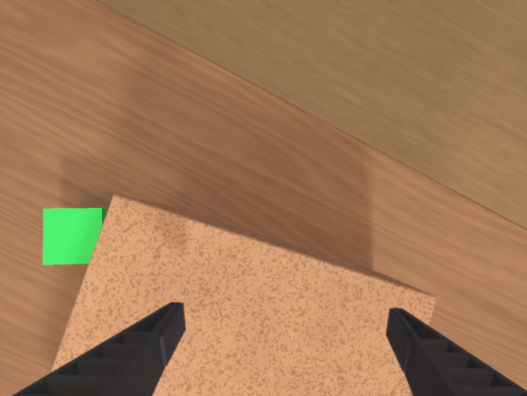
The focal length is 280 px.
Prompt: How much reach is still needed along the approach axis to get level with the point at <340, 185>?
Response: 12.7 centimeters

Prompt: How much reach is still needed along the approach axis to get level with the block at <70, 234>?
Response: 6.9 centimeters

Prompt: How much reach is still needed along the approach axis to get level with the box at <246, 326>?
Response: 1.9 centimeters

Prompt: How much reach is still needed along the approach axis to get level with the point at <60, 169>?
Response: 11.3 centimeters

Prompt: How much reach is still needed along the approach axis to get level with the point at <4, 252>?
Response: 9.1 centimeters

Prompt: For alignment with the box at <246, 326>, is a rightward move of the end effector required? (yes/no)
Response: No

